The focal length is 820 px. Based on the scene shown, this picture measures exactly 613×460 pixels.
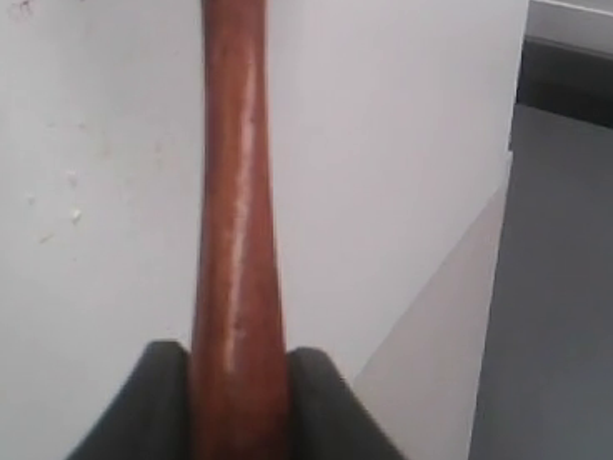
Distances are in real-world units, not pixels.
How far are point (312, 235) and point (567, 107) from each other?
768 millimetres

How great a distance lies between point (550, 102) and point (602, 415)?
44.2cm

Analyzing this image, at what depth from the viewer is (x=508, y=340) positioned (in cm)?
123.9

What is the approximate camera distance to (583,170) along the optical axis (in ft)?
3.741

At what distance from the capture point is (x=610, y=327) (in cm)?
116.0

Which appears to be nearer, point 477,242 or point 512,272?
point 477,242

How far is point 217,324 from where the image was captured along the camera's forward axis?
0.102 meters

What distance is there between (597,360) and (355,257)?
0.762m

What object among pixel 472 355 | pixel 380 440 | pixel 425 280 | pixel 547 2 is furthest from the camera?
pixel 547 2

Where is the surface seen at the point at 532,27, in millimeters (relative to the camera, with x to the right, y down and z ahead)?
(303, -274, 1138)

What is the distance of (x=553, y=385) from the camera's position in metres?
1.219

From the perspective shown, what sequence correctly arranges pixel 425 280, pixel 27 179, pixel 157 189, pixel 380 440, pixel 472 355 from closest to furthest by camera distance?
pixel 380 440 → pixel 27 179 → pixel 157 189 → pixel 425 280 → pixel 472 355

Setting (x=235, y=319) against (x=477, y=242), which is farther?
(x=477, y=242)

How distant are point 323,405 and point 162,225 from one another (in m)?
0.265

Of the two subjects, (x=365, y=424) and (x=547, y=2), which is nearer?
(x=365, y=424)

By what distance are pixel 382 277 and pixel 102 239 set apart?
29.1cm

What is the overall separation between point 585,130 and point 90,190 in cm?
94.4

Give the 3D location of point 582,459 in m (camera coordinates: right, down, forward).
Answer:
(0.390, 0.326, 1.220)

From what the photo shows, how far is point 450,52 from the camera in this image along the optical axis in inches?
22.55

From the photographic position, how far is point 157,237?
0.353m

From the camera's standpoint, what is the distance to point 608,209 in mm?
1133

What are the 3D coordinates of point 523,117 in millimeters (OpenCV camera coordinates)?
(299, -156, 1163)

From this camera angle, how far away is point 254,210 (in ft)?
0.349
